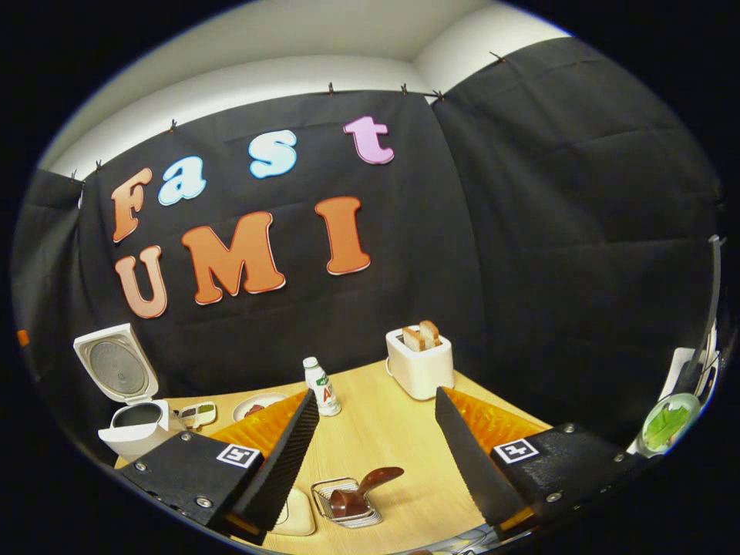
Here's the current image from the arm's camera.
<question>how far away is pixel [533, 146] from the camera in this shot
(in millimetres) No need to be exact. Write numbers in words.</question>
<answer>five hundred seventy-seven millimetres</answer>
<question>Which one is deeper in the image, pixel [272, 241] or pixel [411, 274]?</question>
<answer>pixel [411, 274]</answer>
<question>how far away is pixel [475, 231] from the camera in this shot
(in millimetres) No need to be exact. Write numbers in words.</question>
<answer>nine hundred thirteen millimetres</answer>
<question>How far do you reckon pixel [411, 274] is from pixel [187, 156] (millimetres)? No need to be exact. Write numbers in words.</question>
<answer>one thousand one hundred millimetres</answer>
